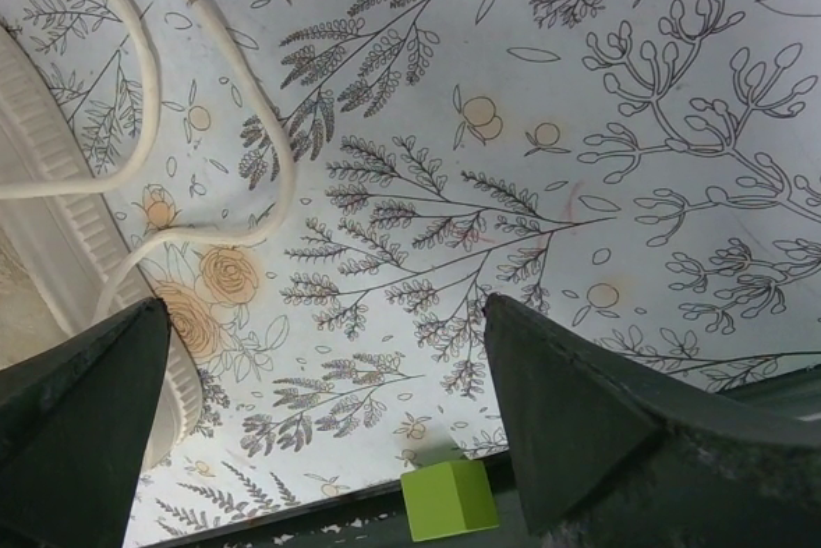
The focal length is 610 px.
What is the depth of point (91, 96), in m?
0.233
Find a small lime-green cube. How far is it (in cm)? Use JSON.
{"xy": [443, 488], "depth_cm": 22.8}
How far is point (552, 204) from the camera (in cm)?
18.1
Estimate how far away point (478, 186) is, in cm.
18.8
